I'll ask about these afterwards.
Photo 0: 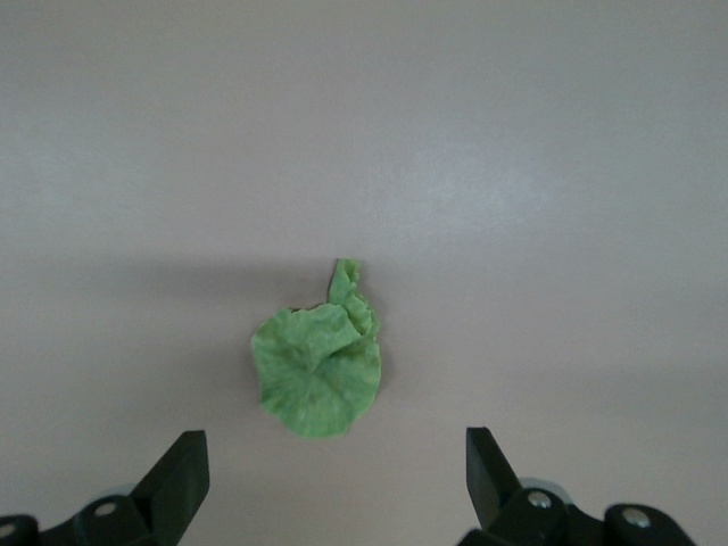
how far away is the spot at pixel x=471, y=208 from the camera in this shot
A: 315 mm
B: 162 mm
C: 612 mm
A
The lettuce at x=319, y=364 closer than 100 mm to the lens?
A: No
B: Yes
A
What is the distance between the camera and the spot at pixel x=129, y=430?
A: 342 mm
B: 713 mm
A
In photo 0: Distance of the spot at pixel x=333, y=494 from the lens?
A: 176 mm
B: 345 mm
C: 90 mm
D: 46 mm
B
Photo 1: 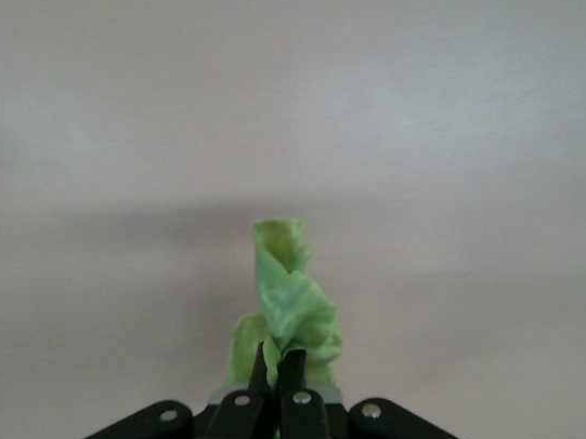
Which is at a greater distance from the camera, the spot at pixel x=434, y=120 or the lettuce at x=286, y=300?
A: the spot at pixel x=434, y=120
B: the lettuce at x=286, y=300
A
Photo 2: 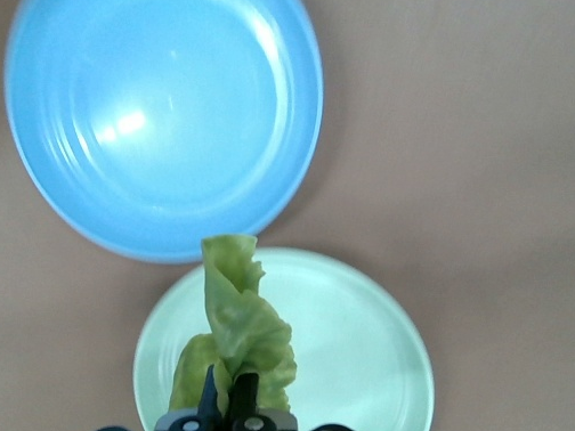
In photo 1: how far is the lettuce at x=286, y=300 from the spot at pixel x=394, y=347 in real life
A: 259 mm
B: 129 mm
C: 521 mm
B
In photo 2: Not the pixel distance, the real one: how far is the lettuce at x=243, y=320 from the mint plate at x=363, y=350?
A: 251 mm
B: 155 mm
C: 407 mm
B
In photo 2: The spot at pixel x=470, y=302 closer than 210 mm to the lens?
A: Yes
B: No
B
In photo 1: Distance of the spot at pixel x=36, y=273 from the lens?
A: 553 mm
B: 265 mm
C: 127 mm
B
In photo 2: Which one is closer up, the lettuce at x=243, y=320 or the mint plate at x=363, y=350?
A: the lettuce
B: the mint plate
A
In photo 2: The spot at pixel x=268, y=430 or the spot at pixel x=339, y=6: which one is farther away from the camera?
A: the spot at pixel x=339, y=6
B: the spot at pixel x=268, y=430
A
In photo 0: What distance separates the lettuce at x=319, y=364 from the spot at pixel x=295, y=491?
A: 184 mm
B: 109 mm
B
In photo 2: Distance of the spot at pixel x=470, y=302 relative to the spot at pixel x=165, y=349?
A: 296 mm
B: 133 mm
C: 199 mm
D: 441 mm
C
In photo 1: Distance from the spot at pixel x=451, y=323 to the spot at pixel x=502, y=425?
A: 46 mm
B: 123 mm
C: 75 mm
C
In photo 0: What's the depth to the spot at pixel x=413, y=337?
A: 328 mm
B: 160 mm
A
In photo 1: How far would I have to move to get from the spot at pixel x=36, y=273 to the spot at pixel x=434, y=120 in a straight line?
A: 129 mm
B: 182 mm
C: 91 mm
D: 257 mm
D
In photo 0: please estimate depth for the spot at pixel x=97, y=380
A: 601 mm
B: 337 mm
B
